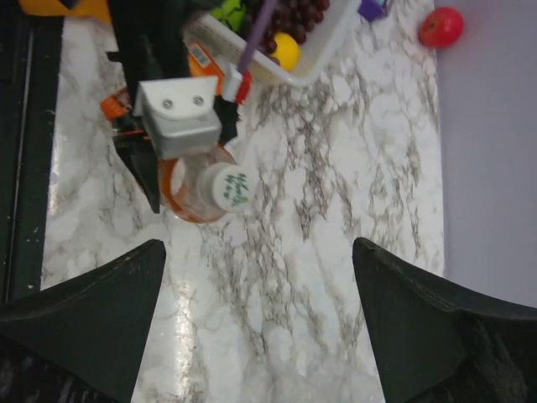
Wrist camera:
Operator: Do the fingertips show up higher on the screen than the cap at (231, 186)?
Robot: No.
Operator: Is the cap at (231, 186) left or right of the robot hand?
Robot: Left.
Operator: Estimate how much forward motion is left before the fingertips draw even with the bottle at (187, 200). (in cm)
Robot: Roughly 7.1 centimetres.
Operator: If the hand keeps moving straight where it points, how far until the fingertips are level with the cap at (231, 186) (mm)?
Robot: Roughly 56 millimetres.
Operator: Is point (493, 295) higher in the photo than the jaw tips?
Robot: No.
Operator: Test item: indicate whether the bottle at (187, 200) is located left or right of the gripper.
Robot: Left.
